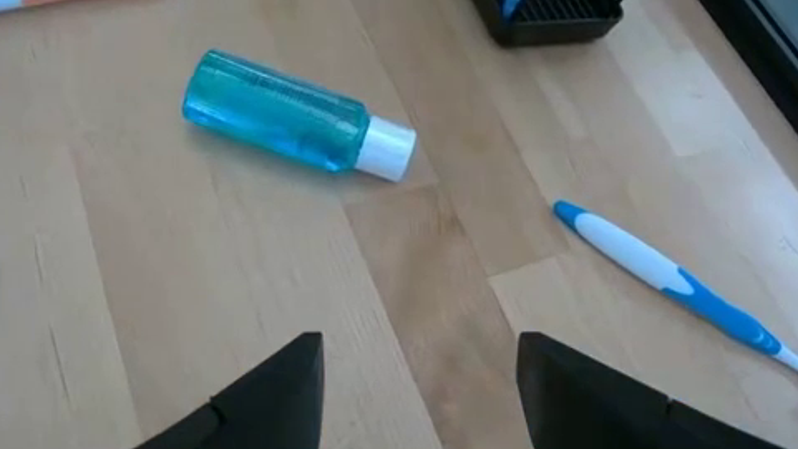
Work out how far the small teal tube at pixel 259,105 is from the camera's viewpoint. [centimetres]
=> ~21.0cm
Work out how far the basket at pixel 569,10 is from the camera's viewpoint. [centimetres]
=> ~28.2cm
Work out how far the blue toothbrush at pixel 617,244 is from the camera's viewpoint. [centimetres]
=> ~23.9cm
